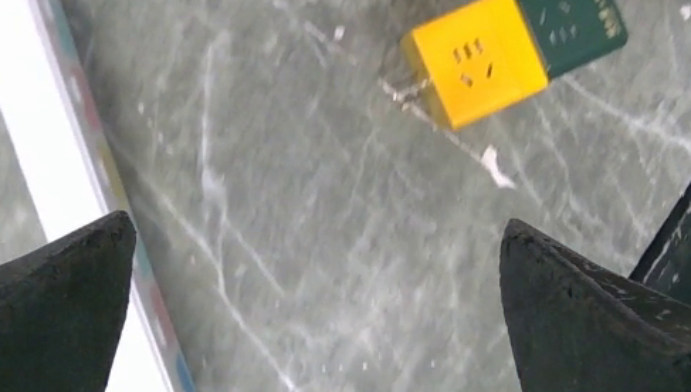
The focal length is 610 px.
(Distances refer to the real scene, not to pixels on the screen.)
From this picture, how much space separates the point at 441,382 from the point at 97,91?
0.918ft

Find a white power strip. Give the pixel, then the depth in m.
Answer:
(10,53), 0.273 m

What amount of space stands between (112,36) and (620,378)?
34.2 centimetres

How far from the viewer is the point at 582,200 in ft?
1.349

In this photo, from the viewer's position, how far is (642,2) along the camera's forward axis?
40.9cm

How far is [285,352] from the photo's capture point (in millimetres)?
384

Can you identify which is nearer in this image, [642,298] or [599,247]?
[642,298]

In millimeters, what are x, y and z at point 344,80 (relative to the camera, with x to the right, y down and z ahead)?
(-1, -72, 379)

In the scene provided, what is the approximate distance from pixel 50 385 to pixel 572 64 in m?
0.316

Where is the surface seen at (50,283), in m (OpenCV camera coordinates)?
(-0.051, 0.015, 0.105)

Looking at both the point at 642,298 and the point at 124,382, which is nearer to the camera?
the point at 642,298

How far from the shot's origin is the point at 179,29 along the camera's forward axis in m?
0.360

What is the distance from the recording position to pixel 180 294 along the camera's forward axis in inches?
14.62

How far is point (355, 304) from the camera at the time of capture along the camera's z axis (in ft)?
1.279

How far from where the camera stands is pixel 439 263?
1.303 ft

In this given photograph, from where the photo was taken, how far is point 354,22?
1.239 ft

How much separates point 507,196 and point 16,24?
297 mm

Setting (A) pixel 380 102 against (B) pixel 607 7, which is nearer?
(B) pixel 607 7
